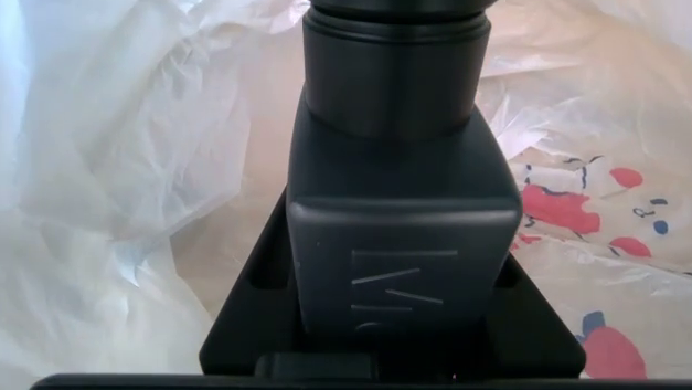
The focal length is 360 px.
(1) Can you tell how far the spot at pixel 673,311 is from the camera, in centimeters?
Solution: Roughly 14.5 cm.
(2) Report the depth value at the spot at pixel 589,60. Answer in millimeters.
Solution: Roughly 188 mm.
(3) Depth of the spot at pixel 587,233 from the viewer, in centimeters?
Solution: Roughly 18.3 cm.
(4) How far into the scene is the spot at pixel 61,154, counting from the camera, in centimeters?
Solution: Roughly 7.9 cm.
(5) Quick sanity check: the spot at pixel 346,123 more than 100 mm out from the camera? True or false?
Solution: False.
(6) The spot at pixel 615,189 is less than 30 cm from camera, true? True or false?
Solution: True.
